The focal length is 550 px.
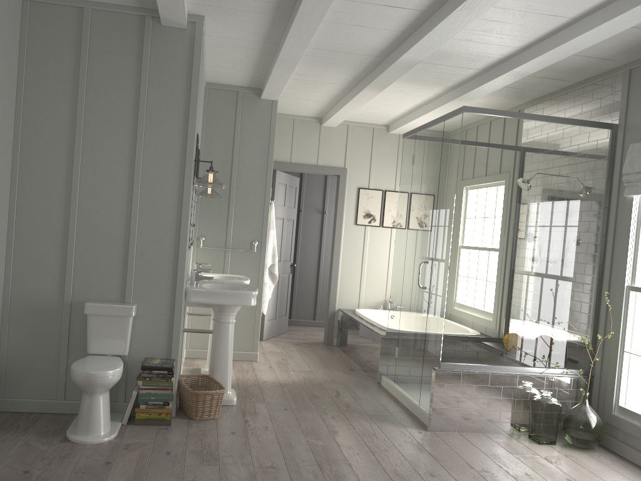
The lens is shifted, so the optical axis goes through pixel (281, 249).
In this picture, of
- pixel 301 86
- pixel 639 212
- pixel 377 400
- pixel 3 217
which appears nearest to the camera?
pixel 3 217

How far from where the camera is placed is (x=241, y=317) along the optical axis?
5688mm

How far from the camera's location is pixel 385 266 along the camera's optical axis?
273 inches

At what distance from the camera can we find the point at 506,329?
4094 mm

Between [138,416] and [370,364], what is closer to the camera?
[138,416]

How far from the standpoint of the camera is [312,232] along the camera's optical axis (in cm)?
812

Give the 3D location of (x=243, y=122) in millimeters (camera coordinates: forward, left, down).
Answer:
(5612, 390, -1285)

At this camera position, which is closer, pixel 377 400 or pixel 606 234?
pixel 606 234

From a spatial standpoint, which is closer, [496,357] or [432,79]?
[496,357]

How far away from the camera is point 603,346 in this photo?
4.08 metres

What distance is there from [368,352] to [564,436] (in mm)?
2012

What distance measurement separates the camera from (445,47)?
13.2 feet

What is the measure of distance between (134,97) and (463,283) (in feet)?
8.74

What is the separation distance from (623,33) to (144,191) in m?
3.27

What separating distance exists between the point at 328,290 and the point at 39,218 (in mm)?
3928

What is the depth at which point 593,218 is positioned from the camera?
4153mm

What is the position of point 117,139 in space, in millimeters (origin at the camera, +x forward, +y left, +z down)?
(3749, 1113, -740)

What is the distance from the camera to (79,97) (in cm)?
370

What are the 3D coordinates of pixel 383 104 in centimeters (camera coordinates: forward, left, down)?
(587, -108, -153)

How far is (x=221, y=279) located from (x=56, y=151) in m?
1.76

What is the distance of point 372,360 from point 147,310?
2509 mm

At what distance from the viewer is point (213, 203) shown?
18.4 feet

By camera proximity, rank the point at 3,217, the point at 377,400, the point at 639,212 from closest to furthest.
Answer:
the point at 3,217 < the point at 639,212 < the point at 377,400
